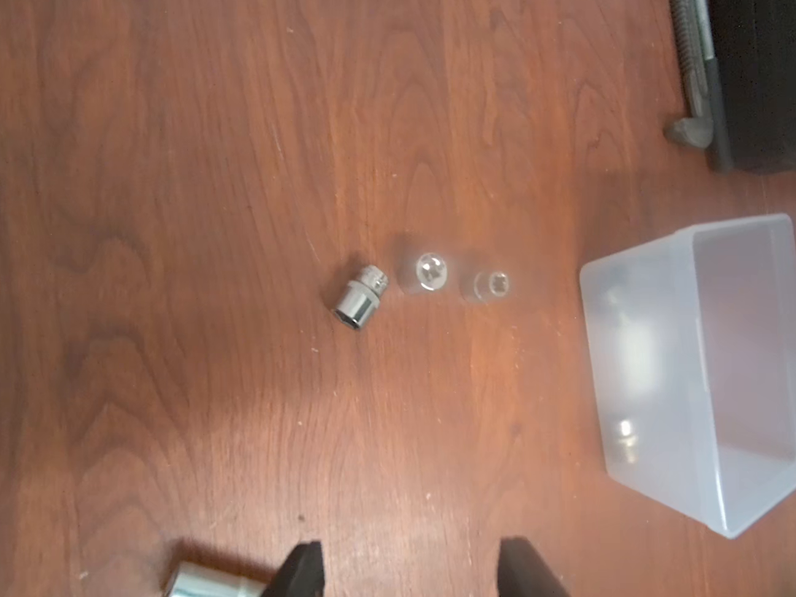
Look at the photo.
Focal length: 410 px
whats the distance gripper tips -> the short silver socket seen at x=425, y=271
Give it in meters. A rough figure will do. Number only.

0.12

